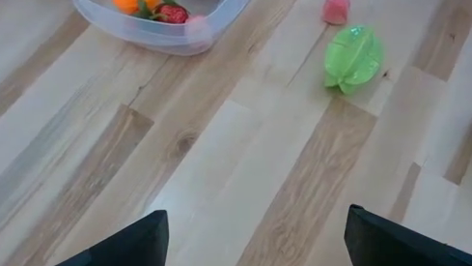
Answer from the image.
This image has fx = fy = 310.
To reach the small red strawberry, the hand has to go left.
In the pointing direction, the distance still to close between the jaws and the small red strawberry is 234 millimetres.
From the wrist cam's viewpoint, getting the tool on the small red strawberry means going up.
